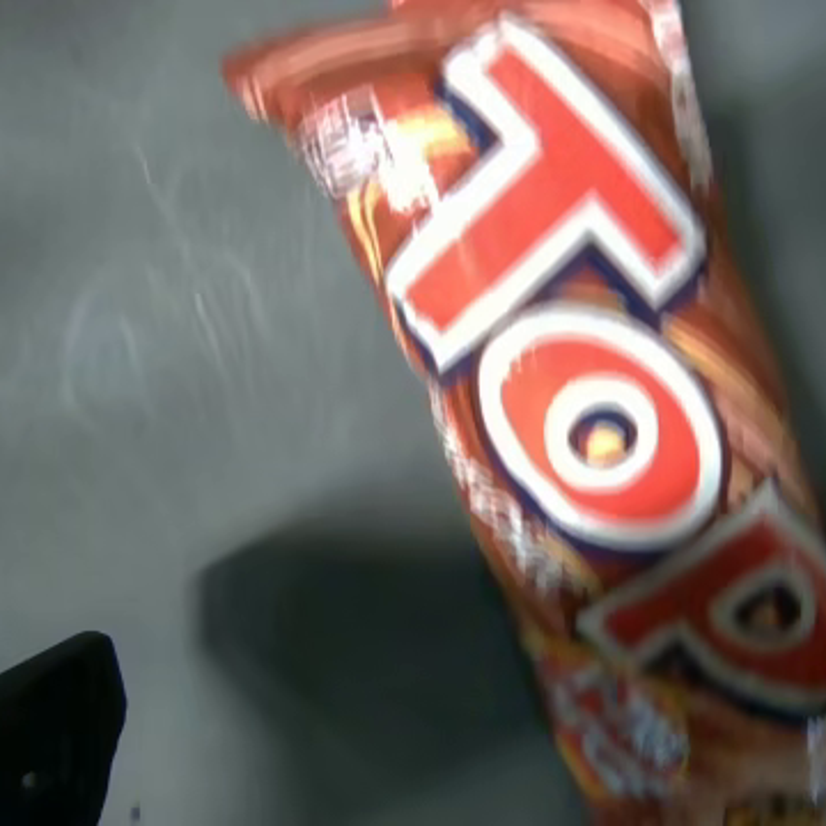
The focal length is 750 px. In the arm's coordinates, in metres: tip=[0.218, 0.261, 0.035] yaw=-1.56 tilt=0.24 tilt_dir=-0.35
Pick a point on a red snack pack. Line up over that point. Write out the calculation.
Red snack pack: pixel (487, 118)
Spot straight below the gripper: (459, 614)
Gap right in the picture ~ 0.001 m
Gap up in the picture ~ 0.067 m
Picture right, in the arm's axes = (cos(yaw), sin(yaw)) = (cos(-1.56), sin(-1.56)) = (0.011, -1.000)
Picture up, in the arm's axes = (-sin(yaw), cos(yaw)) = (1.000, 0.011)
Move = gap right * picture right + gap up * picture up = 0.001 * (0.011, -1.000) + 0.067 * (1.000, 0.011) = (0.067, 0.000) m
Target = tip + move = (0.218, 0.261) + (0.067, 0.000) = (0.285, 0.261) m
Length of the move = sqrt(0.067**2 + 0.000**2) = 0.067 m
Lined up before moving (within 0.02 m)? 0.067 >= 0.02, so no
